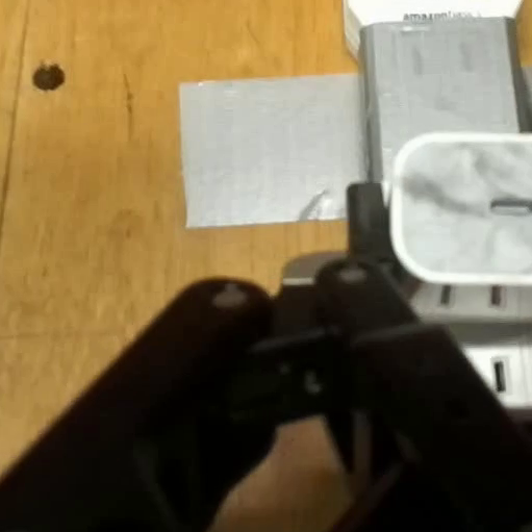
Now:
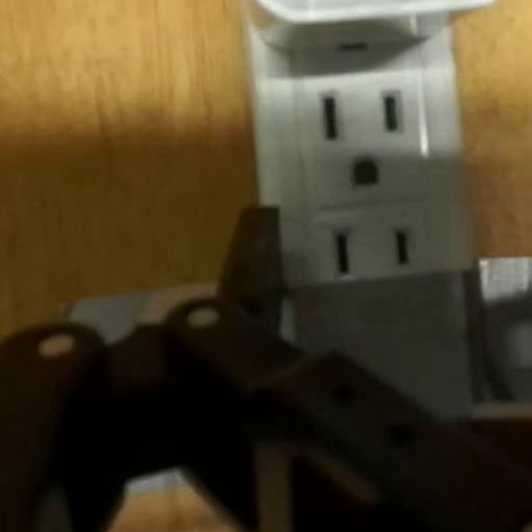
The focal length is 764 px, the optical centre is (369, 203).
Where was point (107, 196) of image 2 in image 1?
hidden
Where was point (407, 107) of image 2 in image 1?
[515, 373]
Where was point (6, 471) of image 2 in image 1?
on the gripper
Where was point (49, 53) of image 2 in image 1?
hidden
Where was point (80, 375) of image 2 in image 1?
on the gripper
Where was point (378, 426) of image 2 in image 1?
on the gripper
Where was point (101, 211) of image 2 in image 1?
hidden
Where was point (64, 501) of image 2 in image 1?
on the gripper
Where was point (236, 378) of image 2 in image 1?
on the gripper
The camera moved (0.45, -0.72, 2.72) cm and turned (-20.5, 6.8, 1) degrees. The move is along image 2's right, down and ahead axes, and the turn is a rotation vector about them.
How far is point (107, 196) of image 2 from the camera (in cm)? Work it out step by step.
Match in image 1: hidden, so can't triangulate
Depth ≈ 17.8 cm
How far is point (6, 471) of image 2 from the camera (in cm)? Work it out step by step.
Match in image 1: it moves with the camera, so can't triangulate
Depth ≈ 8.1 cm
